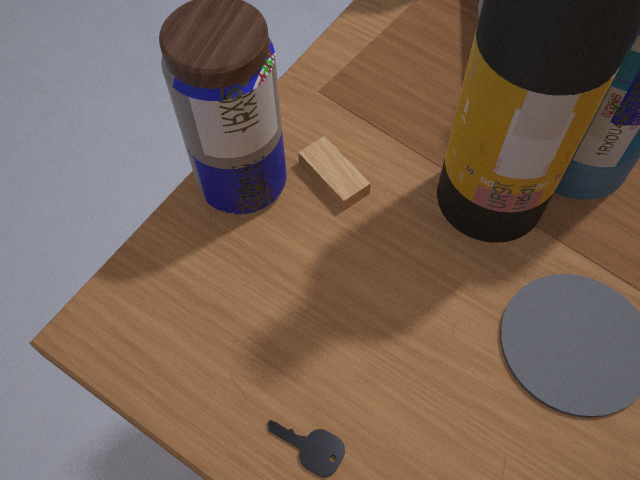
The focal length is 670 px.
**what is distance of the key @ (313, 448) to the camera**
397 mm

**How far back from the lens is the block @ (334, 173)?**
481 mm

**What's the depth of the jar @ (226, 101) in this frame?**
372 mm

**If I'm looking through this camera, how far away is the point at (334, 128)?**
518 mm

